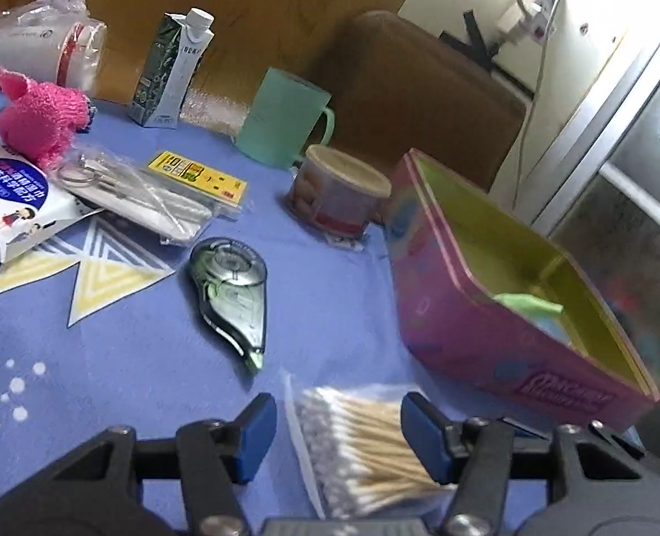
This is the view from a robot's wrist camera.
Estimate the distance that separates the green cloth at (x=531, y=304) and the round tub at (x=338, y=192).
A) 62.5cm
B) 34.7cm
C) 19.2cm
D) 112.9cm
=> C
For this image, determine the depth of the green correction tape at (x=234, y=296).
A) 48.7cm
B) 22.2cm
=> B
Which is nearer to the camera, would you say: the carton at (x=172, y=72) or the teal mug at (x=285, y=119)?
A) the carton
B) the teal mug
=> A
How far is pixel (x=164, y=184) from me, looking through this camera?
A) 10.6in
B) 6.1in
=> A
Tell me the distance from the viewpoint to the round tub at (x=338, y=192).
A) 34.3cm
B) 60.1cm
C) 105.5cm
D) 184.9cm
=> A
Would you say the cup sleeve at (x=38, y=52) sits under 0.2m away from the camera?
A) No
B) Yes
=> A
